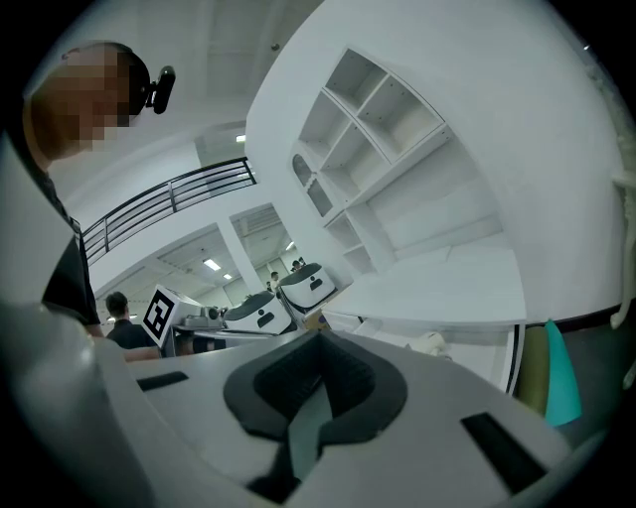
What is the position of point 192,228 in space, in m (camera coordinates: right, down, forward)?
(-1.924, -0.392, 1.846)

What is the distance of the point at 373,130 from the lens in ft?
1.926

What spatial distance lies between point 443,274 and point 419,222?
393 millimetres

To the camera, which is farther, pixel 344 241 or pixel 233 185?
pixel 233 185

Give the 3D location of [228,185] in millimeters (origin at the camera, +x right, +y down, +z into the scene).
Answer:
(-1756, -1337, 2459)

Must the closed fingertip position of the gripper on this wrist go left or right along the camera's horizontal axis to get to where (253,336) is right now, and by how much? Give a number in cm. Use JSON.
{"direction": "left", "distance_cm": 7.3}

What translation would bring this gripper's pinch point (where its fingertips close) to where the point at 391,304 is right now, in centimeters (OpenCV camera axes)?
(31.0, 15.8, 47.7)

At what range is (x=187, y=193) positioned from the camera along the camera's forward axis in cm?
209.6

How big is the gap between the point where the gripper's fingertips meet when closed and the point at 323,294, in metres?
1.570

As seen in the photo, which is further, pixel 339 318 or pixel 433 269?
pixel 339 318

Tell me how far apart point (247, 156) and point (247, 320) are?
309.2cm

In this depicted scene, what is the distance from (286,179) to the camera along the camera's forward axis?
178.7cm

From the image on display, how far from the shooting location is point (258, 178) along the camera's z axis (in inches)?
100.52

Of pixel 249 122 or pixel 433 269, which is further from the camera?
pixel 249 122

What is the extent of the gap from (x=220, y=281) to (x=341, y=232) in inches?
187.44

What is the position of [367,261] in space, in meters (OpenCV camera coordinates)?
(0.407, 0.060, 1.248)

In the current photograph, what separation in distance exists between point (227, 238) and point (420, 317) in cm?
241.5

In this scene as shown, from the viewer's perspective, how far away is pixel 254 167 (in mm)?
2499

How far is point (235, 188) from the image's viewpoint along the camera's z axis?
2.551 meters

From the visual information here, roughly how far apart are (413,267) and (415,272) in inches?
3.05

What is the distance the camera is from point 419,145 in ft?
1.446

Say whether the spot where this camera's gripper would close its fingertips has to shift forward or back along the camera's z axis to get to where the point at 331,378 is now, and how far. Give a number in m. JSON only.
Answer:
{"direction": "back", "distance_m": 0.021}

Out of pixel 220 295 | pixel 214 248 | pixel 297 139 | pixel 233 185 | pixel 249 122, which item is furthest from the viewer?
pixel 220 295

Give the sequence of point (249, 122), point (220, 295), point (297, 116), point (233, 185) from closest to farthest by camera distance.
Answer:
point (297, 116) < point (249, 122) < point (233, 185) < point (220, 295)

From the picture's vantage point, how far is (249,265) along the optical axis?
6.896 ft

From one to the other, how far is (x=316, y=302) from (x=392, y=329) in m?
1.050

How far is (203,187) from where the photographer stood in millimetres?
2270
